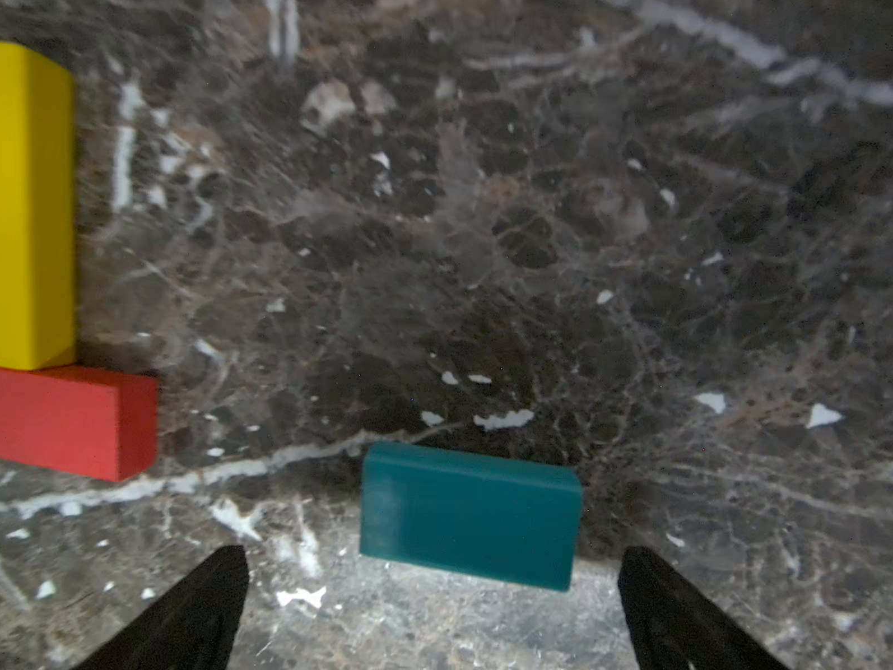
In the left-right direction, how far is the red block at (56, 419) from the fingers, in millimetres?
left 120
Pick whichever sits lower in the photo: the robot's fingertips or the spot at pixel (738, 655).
the spot at pixel (738, 655)
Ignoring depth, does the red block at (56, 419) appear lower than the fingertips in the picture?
no
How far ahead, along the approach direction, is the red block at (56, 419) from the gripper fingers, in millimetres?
33
